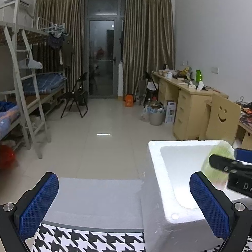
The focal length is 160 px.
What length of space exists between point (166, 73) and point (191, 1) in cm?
163.0

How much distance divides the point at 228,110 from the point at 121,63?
2.978m

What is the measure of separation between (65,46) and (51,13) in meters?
1.103

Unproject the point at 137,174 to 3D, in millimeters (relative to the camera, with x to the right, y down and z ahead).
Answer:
(115, 470, 1503)

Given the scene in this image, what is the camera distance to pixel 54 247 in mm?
213

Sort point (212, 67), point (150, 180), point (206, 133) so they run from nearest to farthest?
point (150, 180)
point (206, 133)
point (212, 67)

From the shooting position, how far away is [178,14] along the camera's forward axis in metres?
2.766

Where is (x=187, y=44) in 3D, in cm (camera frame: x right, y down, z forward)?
(120.3, -160.2, 266.4)

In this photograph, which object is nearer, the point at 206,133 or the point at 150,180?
the point at 150,180

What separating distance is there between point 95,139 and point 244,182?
202.8cm

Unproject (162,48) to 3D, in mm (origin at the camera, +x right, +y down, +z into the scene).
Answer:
(848, -1782, 3270)

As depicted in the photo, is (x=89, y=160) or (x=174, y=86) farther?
(x=174, y=86)

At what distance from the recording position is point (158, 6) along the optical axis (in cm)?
284.0

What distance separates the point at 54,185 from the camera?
9.6cm

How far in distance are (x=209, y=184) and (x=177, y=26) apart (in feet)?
12.607

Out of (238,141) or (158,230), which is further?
(238,141)

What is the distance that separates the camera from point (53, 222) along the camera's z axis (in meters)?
0.267

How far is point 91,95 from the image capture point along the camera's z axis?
12.522 feet

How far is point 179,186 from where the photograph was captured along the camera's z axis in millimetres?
314

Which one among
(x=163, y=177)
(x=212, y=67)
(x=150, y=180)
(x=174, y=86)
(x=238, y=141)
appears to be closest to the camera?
(x=163, y=177)

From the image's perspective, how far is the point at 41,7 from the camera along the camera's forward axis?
2572 mm

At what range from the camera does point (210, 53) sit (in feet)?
6.449

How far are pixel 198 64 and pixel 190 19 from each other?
3.261ft
